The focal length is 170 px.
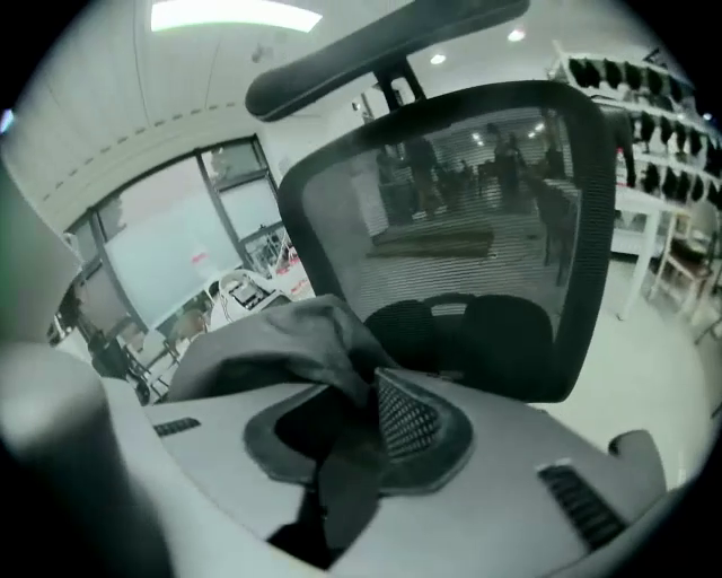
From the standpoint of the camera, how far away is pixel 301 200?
0.280 m

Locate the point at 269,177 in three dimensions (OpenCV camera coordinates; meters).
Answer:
(-1.401, -1.632, 2.133)

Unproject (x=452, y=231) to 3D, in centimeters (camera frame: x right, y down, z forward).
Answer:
(12.6, -7.4, 21.2)

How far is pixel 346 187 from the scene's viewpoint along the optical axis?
0.247m

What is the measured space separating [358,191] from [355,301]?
0.189 meters

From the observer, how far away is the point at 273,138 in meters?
1.824

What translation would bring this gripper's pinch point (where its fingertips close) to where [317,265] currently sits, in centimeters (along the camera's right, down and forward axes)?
(-7.5, -8.9, 20.5)

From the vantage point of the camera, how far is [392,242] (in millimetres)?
250

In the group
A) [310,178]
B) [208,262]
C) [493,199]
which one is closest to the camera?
[493,199]

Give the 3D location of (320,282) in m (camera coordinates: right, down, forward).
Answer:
(-0.077, -0.005, 0.315)

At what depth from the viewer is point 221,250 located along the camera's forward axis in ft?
6.151

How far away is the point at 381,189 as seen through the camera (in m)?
0.229

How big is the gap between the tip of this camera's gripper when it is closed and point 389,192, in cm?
22.8

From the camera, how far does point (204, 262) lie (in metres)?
1.339

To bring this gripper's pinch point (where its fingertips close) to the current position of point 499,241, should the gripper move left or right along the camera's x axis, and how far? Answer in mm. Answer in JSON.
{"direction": "right", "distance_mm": 193}

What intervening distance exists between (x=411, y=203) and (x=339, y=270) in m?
0.166

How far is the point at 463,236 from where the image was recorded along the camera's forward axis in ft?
0.681

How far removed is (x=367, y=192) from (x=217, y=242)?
253.9 cm

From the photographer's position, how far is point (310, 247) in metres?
0.305

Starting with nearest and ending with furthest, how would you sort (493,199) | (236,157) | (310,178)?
(493,199) < (310,178) < (236,157)

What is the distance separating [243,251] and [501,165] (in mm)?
2655

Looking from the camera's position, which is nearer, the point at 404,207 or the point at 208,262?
the point at 404,207

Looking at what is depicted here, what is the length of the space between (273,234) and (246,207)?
1.855 ft

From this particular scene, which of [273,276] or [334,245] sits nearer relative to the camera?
[334,245]

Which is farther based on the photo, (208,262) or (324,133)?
(324,133)

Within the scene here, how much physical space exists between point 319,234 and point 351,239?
62 millimetres
